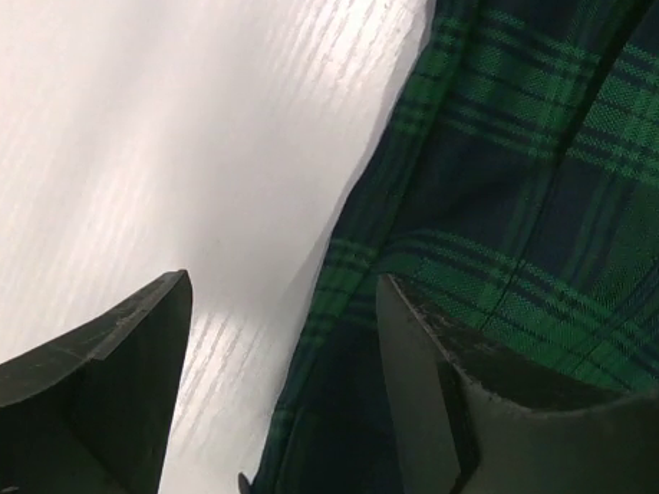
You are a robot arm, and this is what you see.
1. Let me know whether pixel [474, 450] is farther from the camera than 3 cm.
yes
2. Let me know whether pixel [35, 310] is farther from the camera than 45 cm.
no
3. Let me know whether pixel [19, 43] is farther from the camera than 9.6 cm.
yes
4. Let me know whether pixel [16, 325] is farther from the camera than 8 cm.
yes
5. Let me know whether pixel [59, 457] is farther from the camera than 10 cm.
no
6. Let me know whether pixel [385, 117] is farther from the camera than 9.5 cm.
yes
